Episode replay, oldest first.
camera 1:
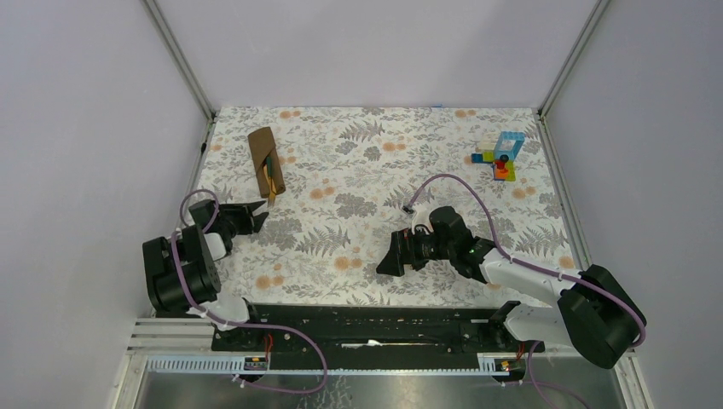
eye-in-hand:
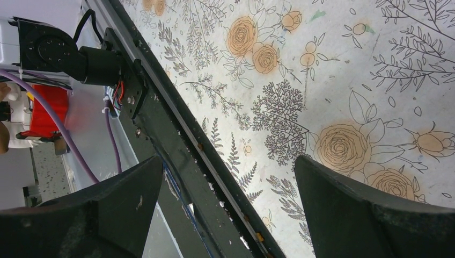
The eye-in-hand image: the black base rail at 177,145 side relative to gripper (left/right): left
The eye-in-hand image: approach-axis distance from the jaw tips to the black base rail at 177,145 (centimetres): 11
